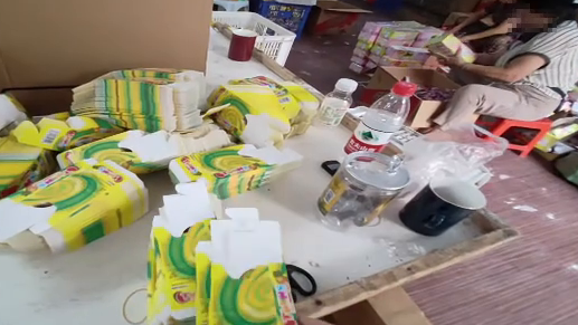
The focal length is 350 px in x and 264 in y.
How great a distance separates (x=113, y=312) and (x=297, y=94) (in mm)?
589

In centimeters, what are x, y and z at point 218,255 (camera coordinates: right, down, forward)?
(-7.4, 12.5, 35.7)

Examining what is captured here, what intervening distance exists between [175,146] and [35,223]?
0.21 meters

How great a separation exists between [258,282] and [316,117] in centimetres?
52.5

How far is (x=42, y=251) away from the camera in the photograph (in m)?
0.40

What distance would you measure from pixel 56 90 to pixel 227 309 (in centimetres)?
55.7

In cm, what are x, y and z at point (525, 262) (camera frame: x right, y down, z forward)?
(85.2, 48.0, 150.8)

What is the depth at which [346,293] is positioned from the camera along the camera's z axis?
445 millimetres

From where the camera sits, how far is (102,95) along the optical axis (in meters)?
0.47

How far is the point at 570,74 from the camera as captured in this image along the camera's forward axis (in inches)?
69.49

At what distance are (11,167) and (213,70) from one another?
2.318 ft

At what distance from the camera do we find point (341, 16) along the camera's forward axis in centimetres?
343.5

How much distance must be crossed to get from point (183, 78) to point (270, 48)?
1.03 m

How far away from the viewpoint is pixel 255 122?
56.6 centimetres

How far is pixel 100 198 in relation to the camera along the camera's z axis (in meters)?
0.39

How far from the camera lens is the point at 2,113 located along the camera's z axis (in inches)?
17.39

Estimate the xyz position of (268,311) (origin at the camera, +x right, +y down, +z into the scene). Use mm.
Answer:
(-19, 162, 302)

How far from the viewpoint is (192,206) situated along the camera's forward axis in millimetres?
411
